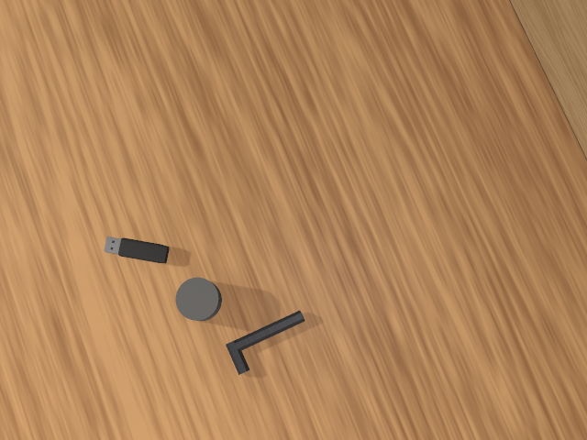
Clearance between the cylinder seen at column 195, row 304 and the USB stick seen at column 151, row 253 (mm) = 24 millimeters
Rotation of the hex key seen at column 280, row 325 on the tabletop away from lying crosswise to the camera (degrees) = 25 deg
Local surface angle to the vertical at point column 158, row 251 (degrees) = 88 deg
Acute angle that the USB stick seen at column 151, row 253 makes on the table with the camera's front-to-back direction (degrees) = 79 deg
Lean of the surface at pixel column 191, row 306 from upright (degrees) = 90 deg
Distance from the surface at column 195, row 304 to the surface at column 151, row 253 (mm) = 56 millimeters
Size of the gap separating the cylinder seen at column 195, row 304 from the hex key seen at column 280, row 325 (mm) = 23 millimeters
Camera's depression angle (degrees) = 81 deg
